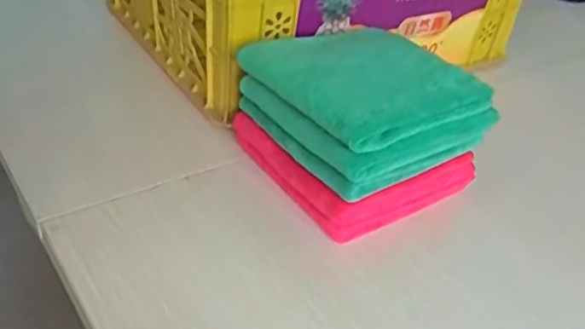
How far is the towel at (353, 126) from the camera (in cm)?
55.6
